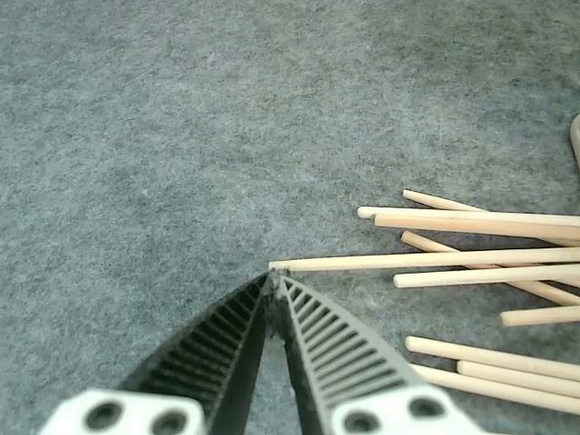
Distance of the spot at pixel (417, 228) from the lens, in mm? 188 mm
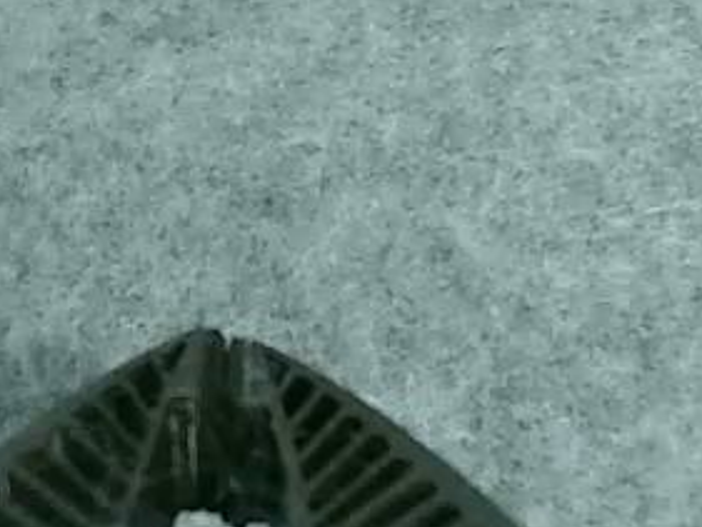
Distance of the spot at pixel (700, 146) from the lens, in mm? 182 mm
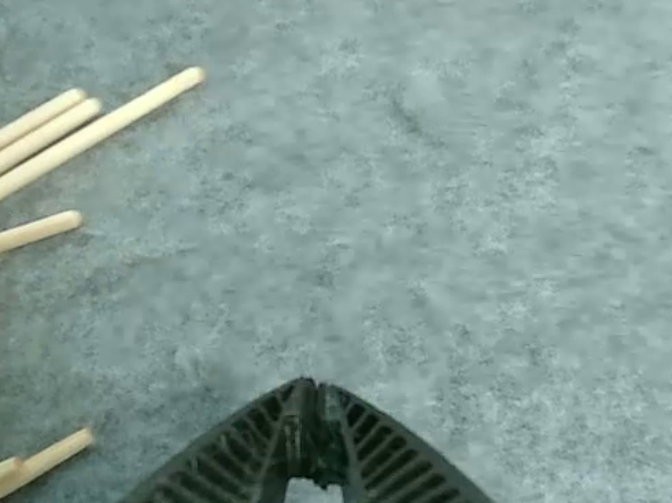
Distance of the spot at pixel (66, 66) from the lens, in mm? 220 mm
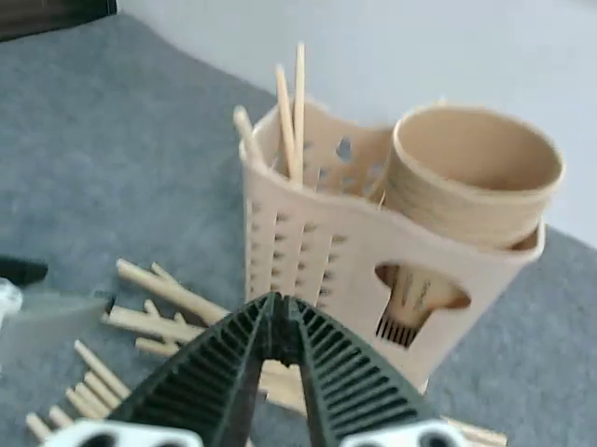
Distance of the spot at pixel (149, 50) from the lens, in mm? 597 mm
